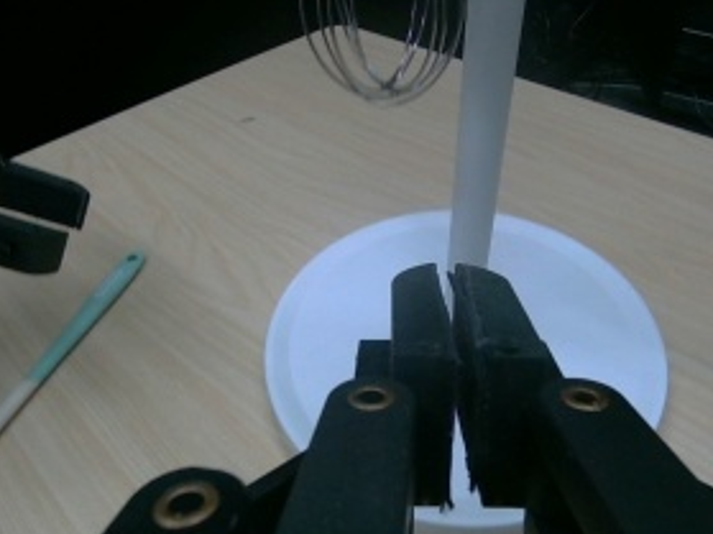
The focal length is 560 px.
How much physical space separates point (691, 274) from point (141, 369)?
0.326m

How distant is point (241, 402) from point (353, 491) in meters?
0.245

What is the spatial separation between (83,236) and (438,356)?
0.385 meters

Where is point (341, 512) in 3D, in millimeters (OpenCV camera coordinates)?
(-1, 23, 53)

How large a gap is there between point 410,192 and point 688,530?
371 mm

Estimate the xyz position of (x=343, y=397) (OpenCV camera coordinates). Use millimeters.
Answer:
(-2, 17, 71)

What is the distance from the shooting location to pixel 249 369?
304 millimetres

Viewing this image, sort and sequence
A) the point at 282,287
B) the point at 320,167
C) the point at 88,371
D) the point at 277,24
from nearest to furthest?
the point at 88,371, the point at 282,287, the point at 320,167, the point at 277,24

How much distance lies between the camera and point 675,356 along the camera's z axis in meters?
0.283

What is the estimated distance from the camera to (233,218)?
405 millimetres

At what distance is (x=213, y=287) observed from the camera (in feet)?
1.159

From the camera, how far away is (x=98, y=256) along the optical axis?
38.6 cm

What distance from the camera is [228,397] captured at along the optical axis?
0.959 ft

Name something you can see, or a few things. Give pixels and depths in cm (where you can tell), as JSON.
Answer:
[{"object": "brush", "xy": [24, 384], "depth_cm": 30.3}, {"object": "pole", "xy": [481, 121], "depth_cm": 20.4}, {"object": "whisk wires", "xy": [382, 47]}]

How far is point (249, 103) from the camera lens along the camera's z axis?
534 mm

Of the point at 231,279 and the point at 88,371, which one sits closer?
the point at 88,371

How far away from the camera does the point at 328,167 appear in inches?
17.46

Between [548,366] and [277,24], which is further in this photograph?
[277,24]
